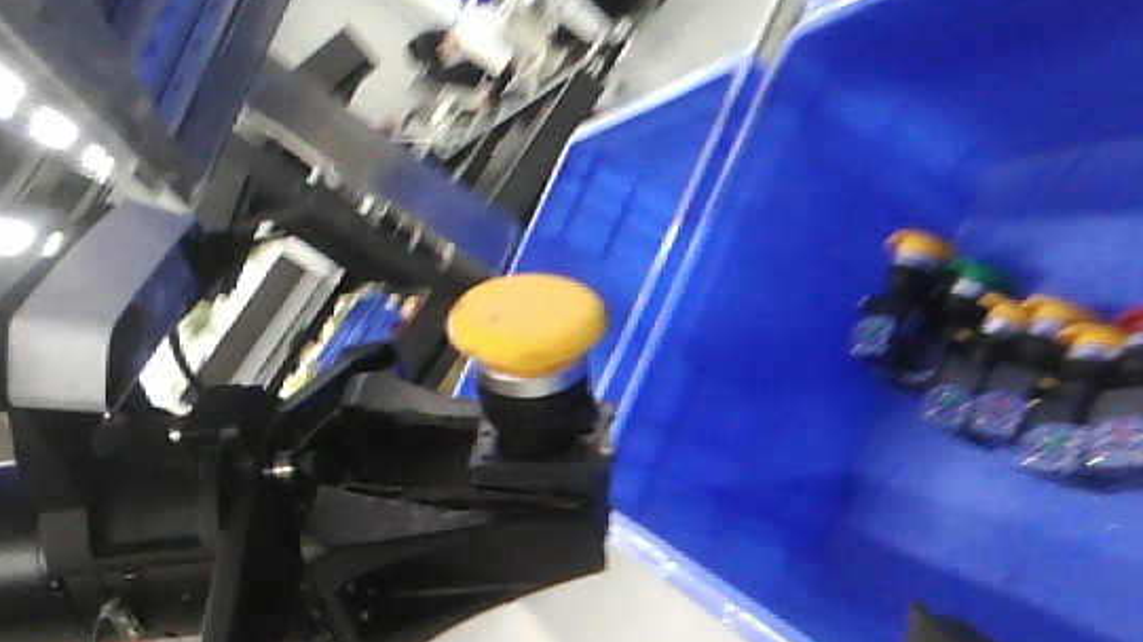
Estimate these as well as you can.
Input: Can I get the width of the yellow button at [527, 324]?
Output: The yellow button at [527, 324]: about 38 mm.
